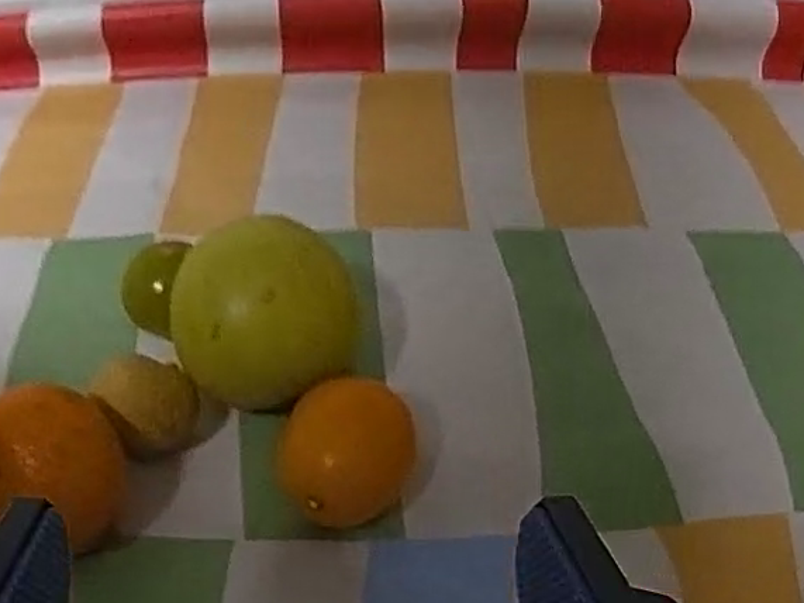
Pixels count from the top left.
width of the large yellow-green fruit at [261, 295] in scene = 4.6 centimeters
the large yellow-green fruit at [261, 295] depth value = 20.4 centimeters
